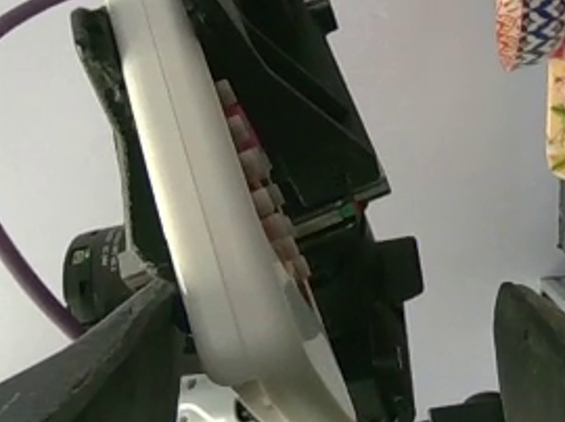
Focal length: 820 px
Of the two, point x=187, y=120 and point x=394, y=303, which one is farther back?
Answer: point x=394, y=303
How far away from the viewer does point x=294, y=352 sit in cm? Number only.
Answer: 13.4
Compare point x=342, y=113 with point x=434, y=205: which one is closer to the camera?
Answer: point x=342, y=113
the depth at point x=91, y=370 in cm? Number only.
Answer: 10.3
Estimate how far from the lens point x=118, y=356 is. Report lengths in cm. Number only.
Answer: 10.8
